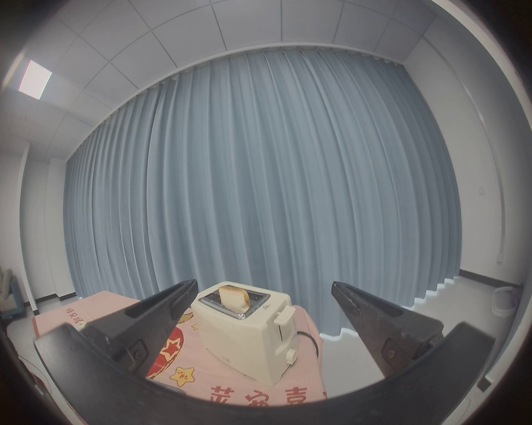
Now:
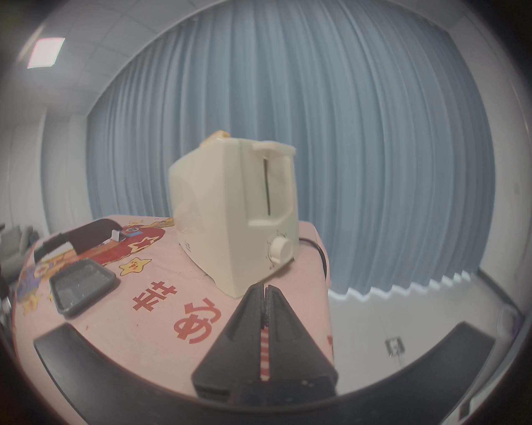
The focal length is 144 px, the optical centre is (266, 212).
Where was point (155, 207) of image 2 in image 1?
[140, 276]
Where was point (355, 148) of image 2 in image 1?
[326, 213]
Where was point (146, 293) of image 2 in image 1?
[214, 396]
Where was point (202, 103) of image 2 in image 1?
[184, 178]
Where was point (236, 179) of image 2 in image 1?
[268, 342]
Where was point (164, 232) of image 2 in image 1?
[181, 331]
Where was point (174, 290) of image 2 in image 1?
[232, 390]
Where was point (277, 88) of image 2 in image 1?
[253, 164]
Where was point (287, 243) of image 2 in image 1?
[294, 352]
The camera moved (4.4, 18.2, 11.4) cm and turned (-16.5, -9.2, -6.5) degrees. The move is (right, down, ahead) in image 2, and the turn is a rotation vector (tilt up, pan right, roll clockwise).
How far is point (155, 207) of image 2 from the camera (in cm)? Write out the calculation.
Match in image 1: (140, 276)
Lens distortion: too large to triangulate
Estimated depth ≈ 116.0 cm
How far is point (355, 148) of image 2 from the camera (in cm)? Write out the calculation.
Match in image 1: (326, 213)
Lens distortion: too large to triangulate
Estimated depth ≈ 72.4 cm
